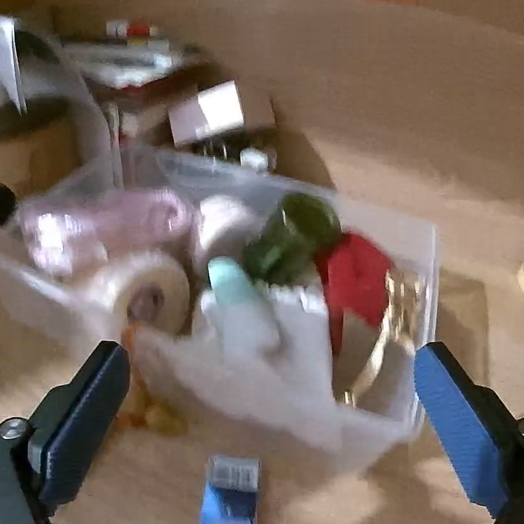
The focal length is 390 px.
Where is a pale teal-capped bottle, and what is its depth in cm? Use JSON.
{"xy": [241, 304], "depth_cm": 20.7}
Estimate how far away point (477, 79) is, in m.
0.276
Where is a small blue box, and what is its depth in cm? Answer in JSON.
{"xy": [230, 502], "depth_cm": 16.5}
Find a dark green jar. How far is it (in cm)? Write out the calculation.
Position in the image: (292, 228)
Edge pixels: (266, 225), (316, 263)
Apparent size = sqrt((316 - 266)^2 + (263 - 225)^2) = 63 px
Actual size ≈ 3.6 cm
Distance from the camera = focal length * actual size / apparent size = 390 * 3.6 / 63 = 22.3 cm
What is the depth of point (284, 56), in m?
0.332
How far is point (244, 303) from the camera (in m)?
0.207
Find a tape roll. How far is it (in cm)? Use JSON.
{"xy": [149, 289], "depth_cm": 21.3}
